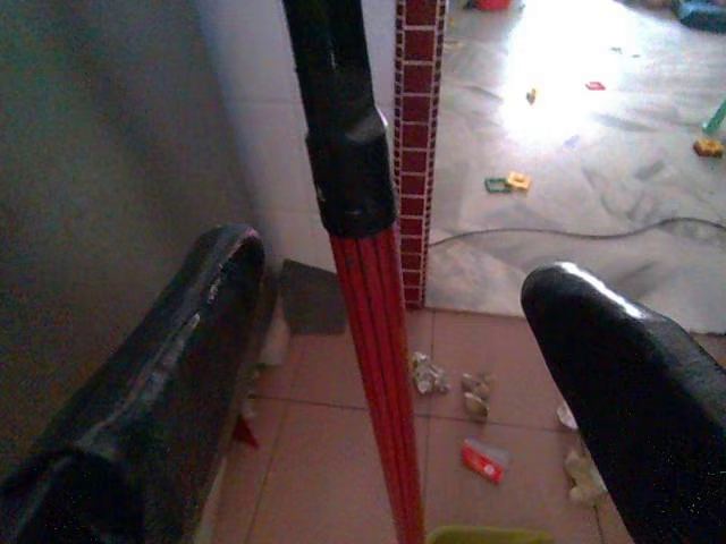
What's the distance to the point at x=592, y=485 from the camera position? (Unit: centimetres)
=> Looks like 80.4 cm.
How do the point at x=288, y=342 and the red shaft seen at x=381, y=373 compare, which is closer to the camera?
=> The nearer one is the red shaft seen at x=381, y=373.
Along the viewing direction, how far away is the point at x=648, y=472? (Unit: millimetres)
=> Roughly 67 mm from the viewpoint.
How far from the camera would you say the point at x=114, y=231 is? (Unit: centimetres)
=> Close to 50.5 cm.
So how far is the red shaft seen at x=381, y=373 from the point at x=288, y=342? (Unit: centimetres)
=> approx 91.3 cm
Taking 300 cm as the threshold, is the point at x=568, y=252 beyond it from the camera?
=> No.
